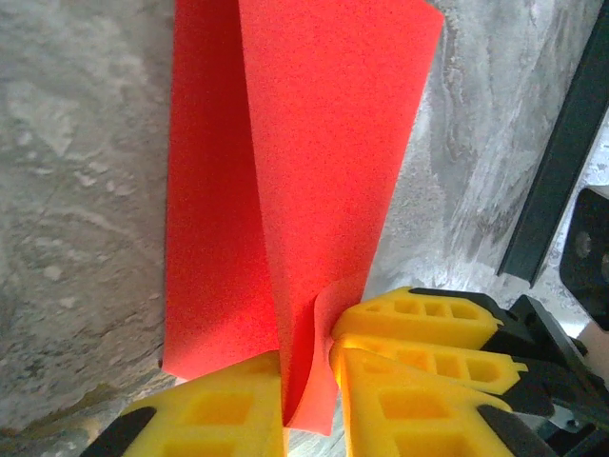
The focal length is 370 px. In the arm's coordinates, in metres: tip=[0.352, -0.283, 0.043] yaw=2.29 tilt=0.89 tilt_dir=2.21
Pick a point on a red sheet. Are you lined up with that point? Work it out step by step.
Red sheet: at (278, 209)
Where the gripper would land if lowered straight down: (254, 329)
Offset right in the picture ≈ 0.016 m
Offset up in the picture ≈ 0.032 m
Picture right, in the arm's axes = (cos(yaw), sin(yaw)) = (cos(2.29), sin(2.29)) = (-0.659, 0.752)
Picture up, in the arm's axes = (-sin(yaw), cos(yaw)) = (-0.752, -0.659)
Move = offset right * picture right + offset up * picture up = 0.016 * (-0.659, 0.752) + 0.032 * (-0.752, -0.659) = (-0.035, -0.009) m
Target = tip + move = (0.352, -0.283) + (-0.035, -0.009) = (0.317, -0.292) m
Length of the move = sqrt((-0.035)^2 + (-0.009)^2) = 0.036 m
Lined up (within 0.02 m)? 0.036 >= 0.02, so no
